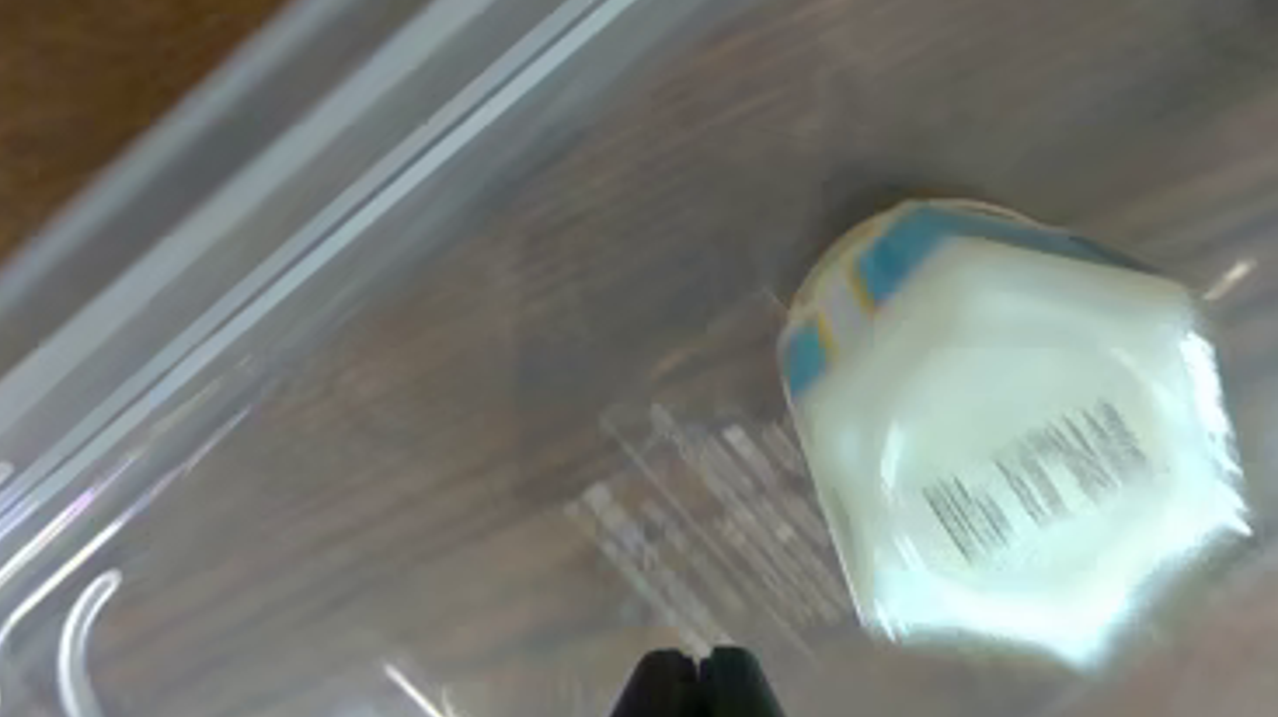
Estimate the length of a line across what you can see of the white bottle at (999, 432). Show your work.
Actual size ~ 3.7 cm
Edges: (820, 487), (1213, 368)
Size in the image = sqrt((1213 - 820)**2 + (487 - 368)**2) = 411 px
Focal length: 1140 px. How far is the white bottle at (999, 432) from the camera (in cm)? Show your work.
Distance = focal length * actual size / size in the image = 1140 * 3.7 / 411 = 10.3 cm
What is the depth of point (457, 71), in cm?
14.9
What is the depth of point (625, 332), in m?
0.157
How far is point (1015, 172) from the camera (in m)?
0.152
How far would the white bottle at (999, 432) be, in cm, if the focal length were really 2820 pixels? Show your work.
Distance = focal length * actual size / size in the image = 2820 * 3.7 / 411 = 25.4 cm
